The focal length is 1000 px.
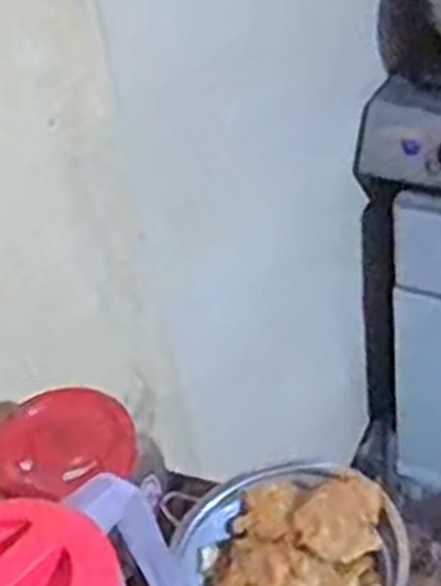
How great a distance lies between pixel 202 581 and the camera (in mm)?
730

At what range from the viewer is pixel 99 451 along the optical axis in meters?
0.745

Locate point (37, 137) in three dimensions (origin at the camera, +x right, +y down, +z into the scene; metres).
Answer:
(-0.148, -0.127, 0.849)

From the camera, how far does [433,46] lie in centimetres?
145.5

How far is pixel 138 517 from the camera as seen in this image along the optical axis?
2.011 ft

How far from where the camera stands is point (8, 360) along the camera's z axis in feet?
2.822

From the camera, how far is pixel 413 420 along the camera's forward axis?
5.912 feet

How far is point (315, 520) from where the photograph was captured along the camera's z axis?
0.715 m

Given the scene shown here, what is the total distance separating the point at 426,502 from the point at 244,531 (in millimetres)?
1203

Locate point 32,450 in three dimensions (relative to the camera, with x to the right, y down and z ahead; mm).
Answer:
(-135, 114, 738)

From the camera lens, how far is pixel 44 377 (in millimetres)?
899

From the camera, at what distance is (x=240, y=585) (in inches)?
27.80

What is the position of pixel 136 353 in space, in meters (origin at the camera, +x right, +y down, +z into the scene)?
(-0.088, 0.064, 1.067)
